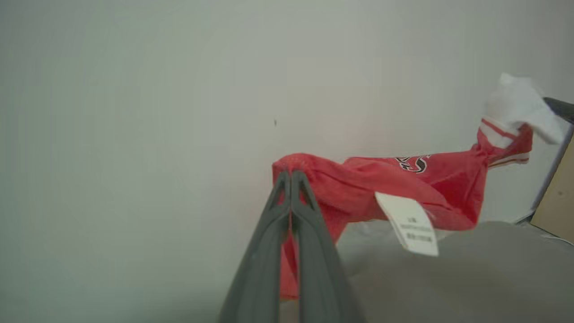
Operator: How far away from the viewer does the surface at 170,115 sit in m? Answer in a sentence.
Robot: Looking through the camera, the surface at 170,115 is about 0.277 meters away.
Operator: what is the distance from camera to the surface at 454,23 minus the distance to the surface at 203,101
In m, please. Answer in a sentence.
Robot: Subtracting the depth of the surface at 203,101 from that of the surface at 454,23 gives 0.121 meters.
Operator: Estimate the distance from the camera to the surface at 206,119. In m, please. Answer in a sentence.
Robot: Along the camera's viewing axis, the surface at 206,119 is 0.295 meters out.
